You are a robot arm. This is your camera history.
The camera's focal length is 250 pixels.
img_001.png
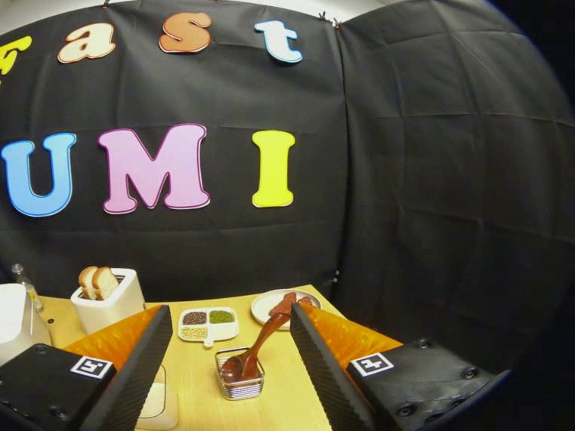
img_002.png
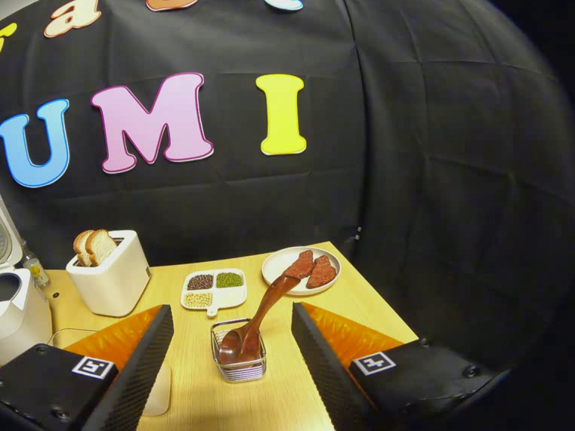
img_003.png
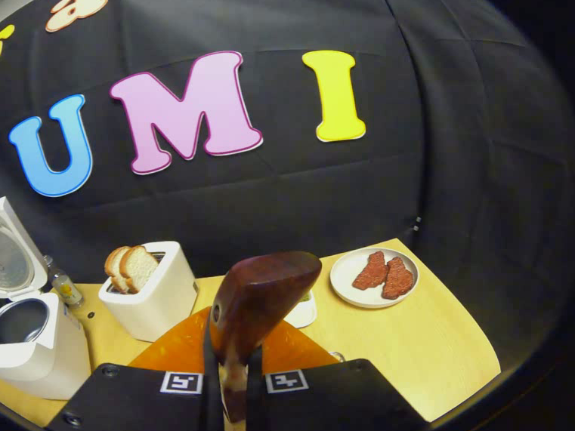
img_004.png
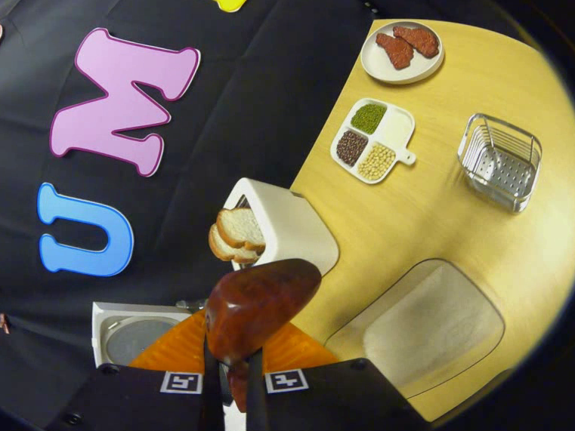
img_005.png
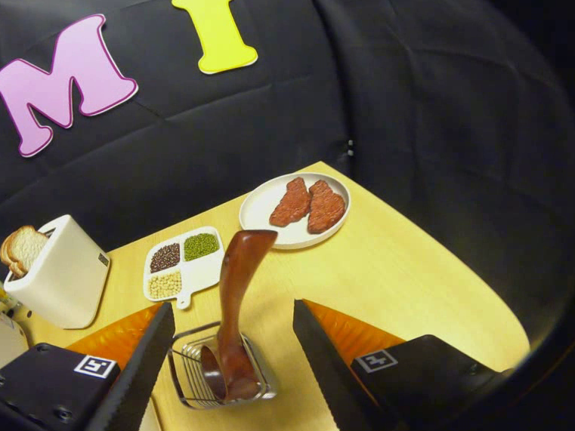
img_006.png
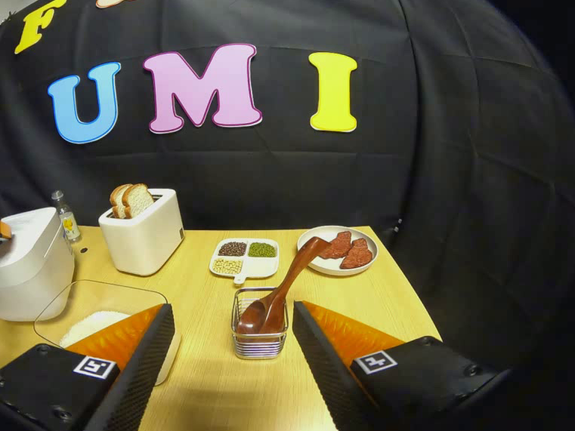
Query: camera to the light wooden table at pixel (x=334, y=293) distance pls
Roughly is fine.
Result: about 0.47 metres
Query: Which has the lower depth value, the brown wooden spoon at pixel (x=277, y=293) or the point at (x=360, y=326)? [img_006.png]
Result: the point at (x=360, y=326)
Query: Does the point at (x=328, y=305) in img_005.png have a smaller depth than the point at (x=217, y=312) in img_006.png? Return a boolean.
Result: true
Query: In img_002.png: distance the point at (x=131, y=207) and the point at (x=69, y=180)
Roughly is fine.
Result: about 0.24 metres
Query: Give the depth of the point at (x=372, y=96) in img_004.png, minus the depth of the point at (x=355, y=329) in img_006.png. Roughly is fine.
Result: 0.31 metres
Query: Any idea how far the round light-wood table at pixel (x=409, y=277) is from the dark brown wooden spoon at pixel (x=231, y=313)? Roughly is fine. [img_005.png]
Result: about 0.25 metres
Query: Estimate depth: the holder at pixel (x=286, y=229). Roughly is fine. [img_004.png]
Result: about 0.36 metres
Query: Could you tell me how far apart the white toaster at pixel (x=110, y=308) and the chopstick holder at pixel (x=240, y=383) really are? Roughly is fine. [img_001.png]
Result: about 0.33 metres
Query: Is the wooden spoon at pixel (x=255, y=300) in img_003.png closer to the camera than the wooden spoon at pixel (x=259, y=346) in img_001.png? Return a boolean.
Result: true
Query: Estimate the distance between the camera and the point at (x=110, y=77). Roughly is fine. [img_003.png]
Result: about 0.40 metres
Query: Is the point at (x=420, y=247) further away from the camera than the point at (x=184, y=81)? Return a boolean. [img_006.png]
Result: true
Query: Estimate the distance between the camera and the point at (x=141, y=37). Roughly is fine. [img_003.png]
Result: about 0.38 metres
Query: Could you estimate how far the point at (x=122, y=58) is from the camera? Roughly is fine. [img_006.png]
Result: about 0.48 metres
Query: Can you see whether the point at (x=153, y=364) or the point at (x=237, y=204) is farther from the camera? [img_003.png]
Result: the point at (x=237, y=204)
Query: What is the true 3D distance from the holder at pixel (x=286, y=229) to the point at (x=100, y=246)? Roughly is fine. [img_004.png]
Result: about 0.53 metres
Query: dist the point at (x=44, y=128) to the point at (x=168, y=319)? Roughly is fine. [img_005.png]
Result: about 0.60 metres
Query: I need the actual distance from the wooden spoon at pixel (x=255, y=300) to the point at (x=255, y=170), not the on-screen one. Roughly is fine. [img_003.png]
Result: about 0.59 metres
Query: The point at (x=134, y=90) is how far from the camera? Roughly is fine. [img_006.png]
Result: about 0.55 metres
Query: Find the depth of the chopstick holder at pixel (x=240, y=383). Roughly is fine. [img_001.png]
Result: about 0.32 metres
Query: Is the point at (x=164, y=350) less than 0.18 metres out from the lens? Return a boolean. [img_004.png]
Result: true
